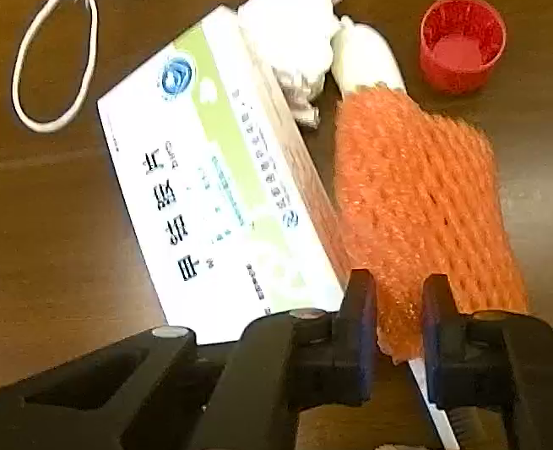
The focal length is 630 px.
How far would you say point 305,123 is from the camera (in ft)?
0.84

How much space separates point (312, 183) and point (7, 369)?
162 millimetres

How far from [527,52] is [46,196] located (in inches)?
8.86

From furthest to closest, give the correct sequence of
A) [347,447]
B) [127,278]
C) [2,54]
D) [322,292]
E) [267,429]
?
[2,54]
[127,278]
[347,447]
[322,292]
[267,429]

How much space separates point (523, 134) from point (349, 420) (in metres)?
0.14

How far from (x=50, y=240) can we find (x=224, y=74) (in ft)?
0.37

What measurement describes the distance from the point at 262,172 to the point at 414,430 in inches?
4.41

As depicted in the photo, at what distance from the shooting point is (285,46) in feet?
0.79

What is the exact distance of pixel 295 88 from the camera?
0.797 feet

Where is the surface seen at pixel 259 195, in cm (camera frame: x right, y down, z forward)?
(-0.6, -1.0, 21.1)

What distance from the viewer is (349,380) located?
101 millimetres

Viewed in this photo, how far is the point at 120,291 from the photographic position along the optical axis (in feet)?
0.85

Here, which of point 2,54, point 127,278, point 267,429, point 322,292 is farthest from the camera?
point 2,54

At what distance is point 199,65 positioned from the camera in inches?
8.88

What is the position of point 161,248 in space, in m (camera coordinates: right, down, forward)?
(-0.043, 0.009, 0.232)

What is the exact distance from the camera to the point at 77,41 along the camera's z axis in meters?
0.29

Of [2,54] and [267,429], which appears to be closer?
[267,429]

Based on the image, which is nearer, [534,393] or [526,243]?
[534,393]

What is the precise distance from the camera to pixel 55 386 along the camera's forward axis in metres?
0.09

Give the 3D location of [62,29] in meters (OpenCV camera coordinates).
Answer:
(-0.110, -0.092, 0.290)

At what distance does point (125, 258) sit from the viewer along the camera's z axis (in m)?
0.26

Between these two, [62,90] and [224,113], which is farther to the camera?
[62,90]

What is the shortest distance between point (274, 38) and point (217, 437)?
0.20 metres
